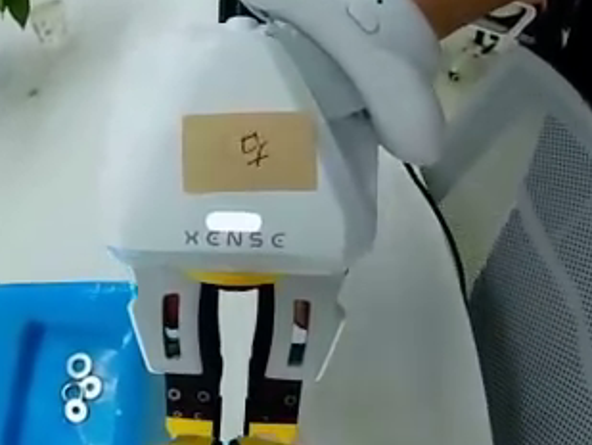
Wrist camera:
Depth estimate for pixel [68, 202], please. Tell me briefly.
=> The depth at pixel [68, 202] is 345 mm.
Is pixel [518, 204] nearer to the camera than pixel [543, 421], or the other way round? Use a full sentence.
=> Checking pixel [543, 421] against pixel [518, 204], the one with less depth is pixel [543, 421].
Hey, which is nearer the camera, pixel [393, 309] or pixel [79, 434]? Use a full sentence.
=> Between pixel [79, 434] and pixel [393, 309], the nearer to the camera turns out to be pixel [79, 434].
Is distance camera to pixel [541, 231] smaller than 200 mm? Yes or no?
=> No.
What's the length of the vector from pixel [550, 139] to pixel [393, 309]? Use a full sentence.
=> Pixel [393, 309] lies at a distance from pixel [550, 139] of about 196 mm.
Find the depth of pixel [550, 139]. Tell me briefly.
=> The camera sees pixel [550, 139] at a depth of 287 mm.
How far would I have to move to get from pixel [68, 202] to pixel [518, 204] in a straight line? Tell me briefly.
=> Going straight from pixel [68, 202] to pixel [518, 204] covers 419 mm.
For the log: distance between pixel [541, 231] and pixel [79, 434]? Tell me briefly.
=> The estimated distance from pixel [79, 434] to pixel [541, 231] is 384 mm.
